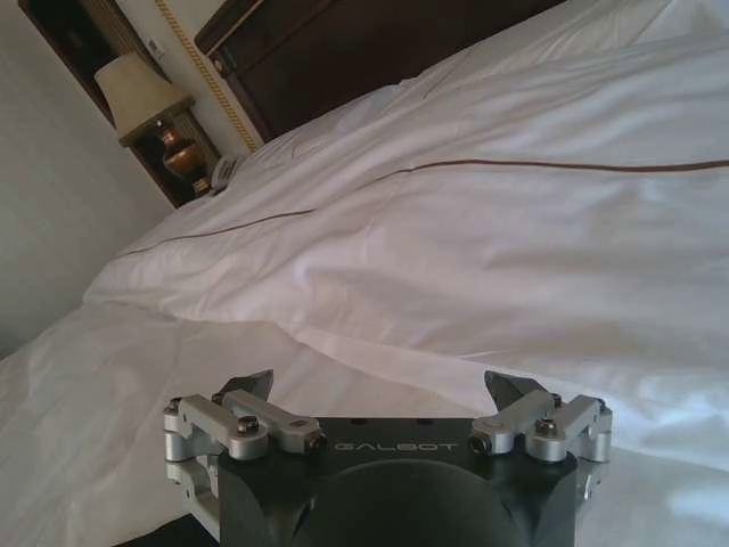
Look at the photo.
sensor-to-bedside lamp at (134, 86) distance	207 cm
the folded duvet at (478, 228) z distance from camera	33 cm
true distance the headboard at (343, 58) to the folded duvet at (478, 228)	141 cm
